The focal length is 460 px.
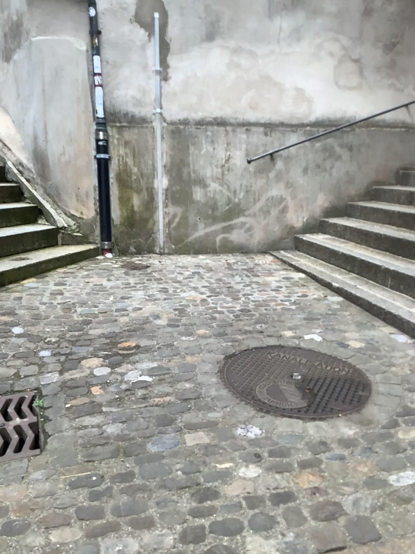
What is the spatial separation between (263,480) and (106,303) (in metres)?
1.95

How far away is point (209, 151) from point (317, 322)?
2448 millimetres

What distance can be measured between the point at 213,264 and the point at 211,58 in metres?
2.09

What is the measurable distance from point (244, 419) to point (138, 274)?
2225 mm

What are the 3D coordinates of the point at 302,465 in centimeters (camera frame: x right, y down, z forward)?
(33, 67, 157)

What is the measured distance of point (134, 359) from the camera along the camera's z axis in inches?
93.4

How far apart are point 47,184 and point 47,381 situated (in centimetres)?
294

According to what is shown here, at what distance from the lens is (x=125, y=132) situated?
4512mm

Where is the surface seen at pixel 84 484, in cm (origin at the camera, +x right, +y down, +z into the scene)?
(-39, 69, 147)

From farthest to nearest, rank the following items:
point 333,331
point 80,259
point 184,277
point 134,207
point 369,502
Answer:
point 134,207, point 80,259, point 184,277, point 333,331, point 369,502

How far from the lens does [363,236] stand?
430 centimetres

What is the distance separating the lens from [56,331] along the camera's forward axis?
8.85 ft

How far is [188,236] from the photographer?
475cm

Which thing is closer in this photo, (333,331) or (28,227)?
(333,331)

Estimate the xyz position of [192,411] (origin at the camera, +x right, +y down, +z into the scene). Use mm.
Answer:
(-60, 586, 1912)

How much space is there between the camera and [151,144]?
4566mm

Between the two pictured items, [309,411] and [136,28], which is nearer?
[309,411]

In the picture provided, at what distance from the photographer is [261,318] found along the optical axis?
297 cm

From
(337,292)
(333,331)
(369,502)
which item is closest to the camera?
(369,502)

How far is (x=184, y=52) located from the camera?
4.53 m

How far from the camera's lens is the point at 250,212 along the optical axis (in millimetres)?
4848

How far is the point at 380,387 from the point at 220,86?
11.7ft
